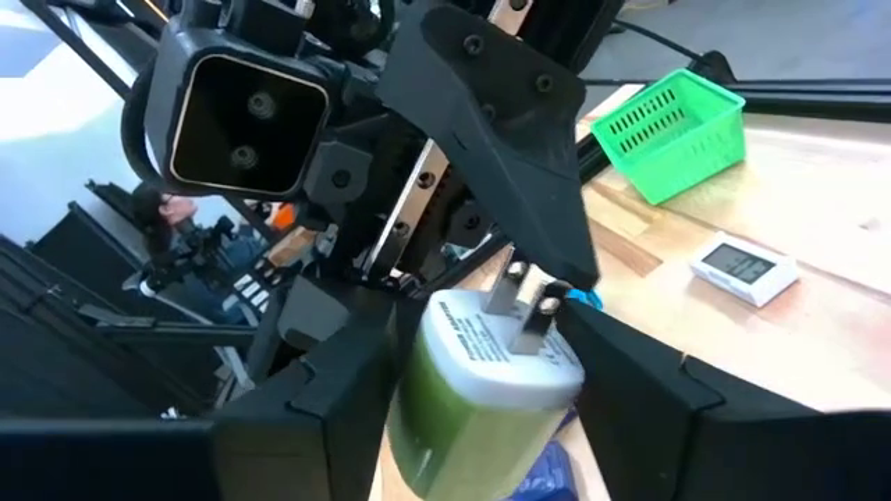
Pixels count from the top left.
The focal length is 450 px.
Query: Check the distance from my fingertips to the green basket at (660, 162). Tell me briefly.
Result: Looks like 37.0 cm.
Query: How far forward is the small white display at (741, 266), measured from the fingertips along where the gripper points? Tell me briefly.
Result: Something like 18.7 cm.
Query: What lateral offset separates the small white display at (741, 266) from the gripper's fingertips? Tell me briefly.
Result: From here, 19.3 cm to the right.
